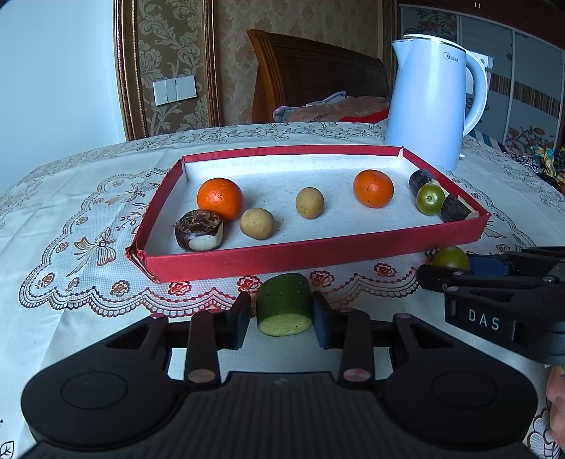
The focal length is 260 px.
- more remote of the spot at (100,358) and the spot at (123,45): the spot at (123,45)
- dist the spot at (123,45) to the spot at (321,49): 119.4 centimetres
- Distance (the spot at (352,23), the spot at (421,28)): 174.1 centimetres
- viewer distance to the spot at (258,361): 13.9 centimetres
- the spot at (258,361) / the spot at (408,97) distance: 43.3 centimetres
